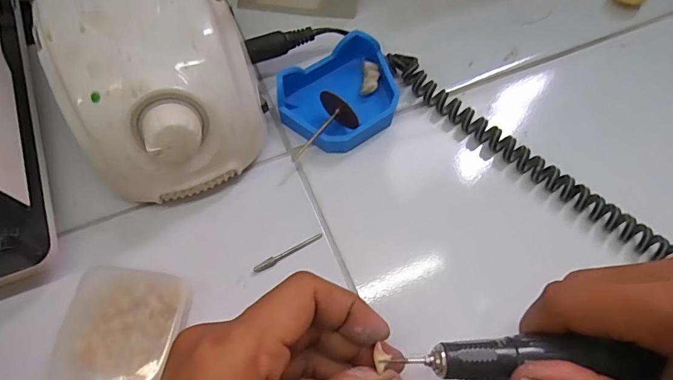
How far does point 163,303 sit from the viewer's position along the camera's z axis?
23.1 cm

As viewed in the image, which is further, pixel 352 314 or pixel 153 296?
pixel 153 296

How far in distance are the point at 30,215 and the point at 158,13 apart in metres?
0.121

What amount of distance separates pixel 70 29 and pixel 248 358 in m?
0.181

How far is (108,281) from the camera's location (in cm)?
23.0

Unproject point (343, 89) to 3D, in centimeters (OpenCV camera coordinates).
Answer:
(0.5, -6.9, 30.1)

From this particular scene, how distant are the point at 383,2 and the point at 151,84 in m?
0.241

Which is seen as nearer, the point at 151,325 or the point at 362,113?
the point at 151,325

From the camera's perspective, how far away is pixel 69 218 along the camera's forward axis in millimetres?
261

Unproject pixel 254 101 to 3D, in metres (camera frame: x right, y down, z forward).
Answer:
(-0.048, -0.052, 0.253)

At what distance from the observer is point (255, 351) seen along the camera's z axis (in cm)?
16.3

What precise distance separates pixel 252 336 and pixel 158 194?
12.0cm

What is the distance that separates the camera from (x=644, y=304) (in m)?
0.172

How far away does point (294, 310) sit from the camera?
0.179m

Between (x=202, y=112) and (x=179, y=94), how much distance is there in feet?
0.049

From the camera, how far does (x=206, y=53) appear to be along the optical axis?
0.743 ft

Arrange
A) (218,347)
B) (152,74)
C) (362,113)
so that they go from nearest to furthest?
(218,347)
(152,74)
(362,113)

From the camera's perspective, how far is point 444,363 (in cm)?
19.4

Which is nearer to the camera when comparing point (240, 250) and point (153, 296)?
point (153, 296)

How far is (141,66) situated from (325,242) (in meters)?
0.136

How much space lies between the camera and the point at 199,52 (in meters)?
0.224

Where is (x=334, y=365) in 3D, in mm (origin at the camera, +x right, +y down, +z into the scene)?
(-1, 86, 211)

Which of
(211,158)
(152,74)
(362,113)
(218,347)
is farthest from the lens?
(362,113)
